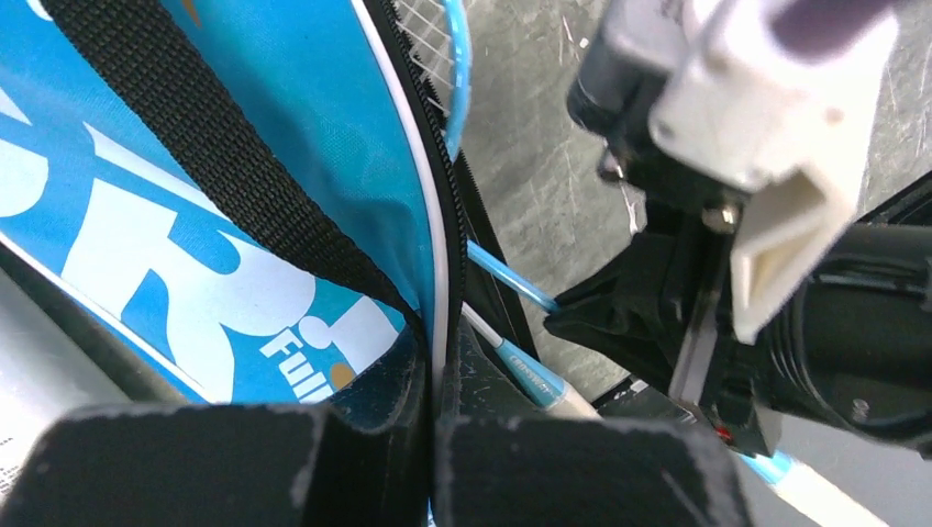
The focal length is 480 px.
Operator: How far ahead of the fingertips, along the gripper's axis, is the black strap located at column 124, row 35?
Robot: 0.019 meters
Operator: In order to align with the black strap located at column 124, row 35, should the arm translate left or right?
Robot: Left
